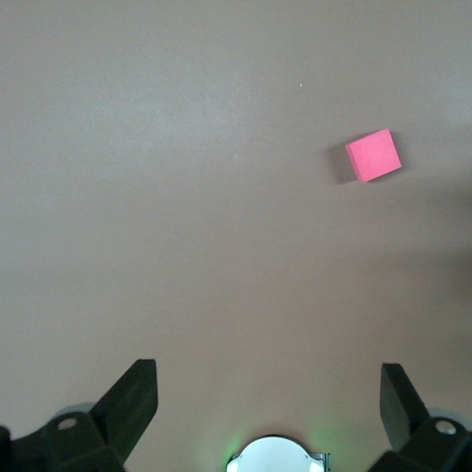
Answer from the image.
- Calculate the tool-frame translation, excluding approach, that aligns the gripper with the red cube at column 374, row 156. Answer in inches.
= right 5.0, then up 5.8
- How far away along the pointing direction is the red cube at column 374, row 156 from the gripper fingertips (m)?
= 0.398
